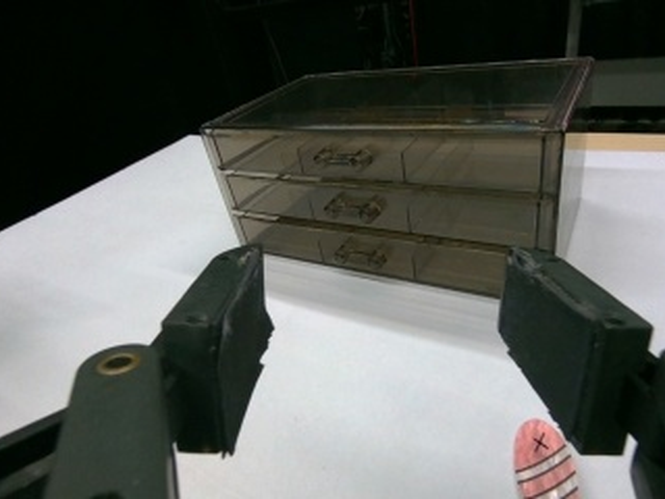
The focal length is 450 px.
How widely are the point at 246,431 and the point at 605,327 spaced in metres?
0.194

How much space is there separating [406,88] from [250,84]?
1.169 metres

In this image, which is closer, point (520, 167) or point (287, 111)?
point (520, 167)

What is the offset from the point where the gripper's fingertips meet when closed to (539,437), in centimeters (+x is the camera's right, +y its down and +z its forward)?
(7.3, 7.1, 7.1)

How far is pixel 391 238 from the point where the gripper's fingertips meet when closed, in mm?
169

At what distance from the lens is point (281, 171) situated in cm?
29.9

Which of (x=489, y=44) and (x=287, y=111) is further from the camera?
(x=489, y=44)

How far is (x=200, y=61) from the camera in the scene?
134.3cm

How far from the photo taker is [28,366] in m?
0.300

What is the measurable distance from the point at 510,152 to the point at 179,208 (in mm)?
349

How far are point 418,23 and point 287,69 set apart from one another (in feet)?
2.292

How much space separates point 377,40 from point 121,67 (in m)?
1.061

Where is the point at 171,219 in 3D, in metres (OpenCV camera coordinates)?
(-0.158, -0.030, 0.447)

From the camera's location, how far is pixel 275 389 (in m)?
0.241

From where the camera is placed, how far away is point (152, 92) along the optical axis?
1.319 metres

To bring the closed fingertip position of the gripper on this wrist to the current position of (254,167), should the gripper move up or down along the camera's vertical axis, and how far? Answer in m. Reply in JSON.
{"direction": "up", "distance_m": 0.062}

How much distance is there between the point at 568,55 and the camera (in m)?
1.405

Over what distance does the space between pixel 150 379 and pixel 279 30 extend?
1436 millimetres

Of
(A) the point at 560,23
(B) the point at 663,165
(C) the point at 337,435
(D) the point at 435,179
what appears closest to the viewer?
(C) the point at 337,435

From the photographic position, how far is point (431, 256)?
0.889ft

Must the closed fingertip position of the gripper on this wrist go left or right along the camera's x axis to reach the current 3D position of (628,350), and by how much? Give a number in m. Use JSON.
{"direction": "right", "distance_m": 0.033}

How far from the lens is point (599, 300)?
0.075 metres

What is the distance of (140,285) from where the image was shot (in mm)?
356

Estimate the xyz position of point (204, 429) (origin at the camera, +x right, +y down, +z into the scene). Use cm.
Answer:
(-2.0, 2.8, 7.1)

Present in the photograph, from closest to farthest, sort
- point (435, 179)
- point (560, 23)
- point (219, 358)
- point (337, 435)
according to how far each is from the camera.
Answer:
point (219, 358), point (337, 435), point (435, 179), point (560, 23)

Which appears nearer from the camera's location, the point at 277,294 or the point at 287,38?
the point at 277,294

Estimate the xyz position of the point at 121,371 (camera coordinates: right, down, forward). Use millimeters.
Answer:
(-29, 17, 63)
